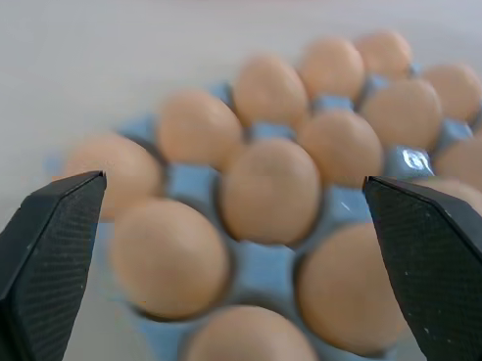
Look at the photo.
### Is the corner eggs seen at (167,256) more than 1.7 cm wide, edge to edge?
yes

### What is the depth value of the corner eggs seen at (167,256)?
115 mm

